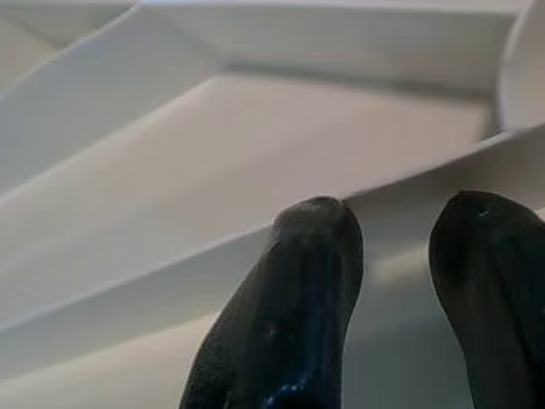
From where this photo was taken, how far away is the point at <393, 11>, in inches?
approx. 4.4 in
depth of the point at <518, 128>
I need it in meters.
approx. 0.089 m
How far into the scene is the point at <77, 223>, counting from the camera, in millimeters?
approx. 204 mm
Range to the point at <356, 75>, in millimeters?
approx. 145 mm
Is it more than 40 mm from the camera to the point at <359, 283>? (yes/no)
yes
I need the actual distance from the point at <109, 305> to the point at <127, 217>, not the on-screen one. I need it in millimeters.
approx. 36 mm
